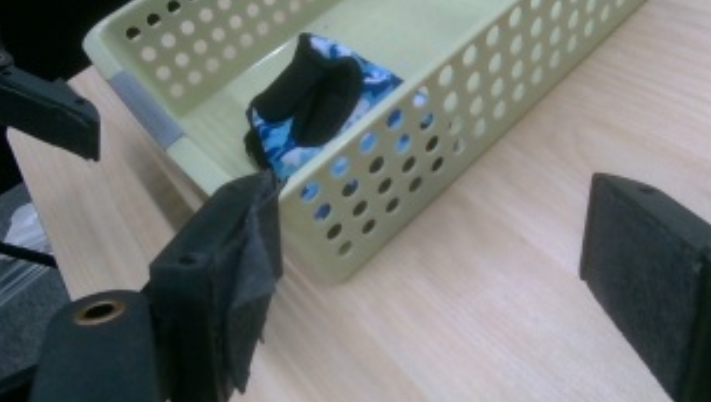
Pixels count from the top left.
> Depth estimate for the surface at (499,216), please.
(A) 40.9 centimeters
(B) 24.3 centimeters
(B) 24.3 centimeters
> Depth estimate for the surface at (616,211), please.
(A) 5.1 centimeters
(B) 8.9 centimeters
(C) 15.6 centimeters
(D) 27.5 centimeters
(B) 8.9 centimeters
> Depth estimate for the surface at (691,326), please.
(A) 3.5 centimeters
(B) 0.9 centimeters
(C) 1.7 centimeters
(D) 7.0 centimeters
(D) 7.0 centimeters
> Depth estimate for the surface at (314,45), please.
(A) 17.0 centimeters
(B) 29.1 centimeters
(B) 29.1 centimeters
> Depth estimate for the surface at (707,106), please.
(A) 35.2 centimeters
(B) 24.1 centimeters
(B) 24.1 centimeters
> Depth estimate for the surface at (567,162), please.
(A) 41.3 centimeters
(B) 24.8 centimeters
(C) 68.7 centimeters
(B) 24.8 centimeters
